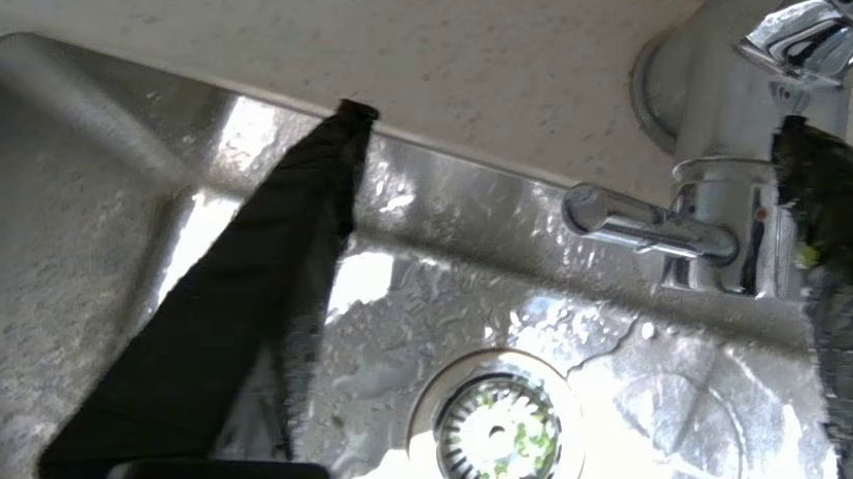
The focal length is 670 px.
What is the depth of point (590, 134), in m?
0.254
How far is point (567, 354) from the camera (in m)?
0.442
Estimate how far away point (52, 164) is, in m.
0.286
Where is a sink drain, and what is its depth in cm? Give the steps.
Pixel: (493, 425)
Edges: (410, 439), (579, 439)
Size in the image = 579 − 410 = 169 px
Physical size ≈ 10.9 cm
Distance from the camera = focal length × physical size ÷ size in the image = 670 × 10.9 ÷ 169 = 43.2 cm
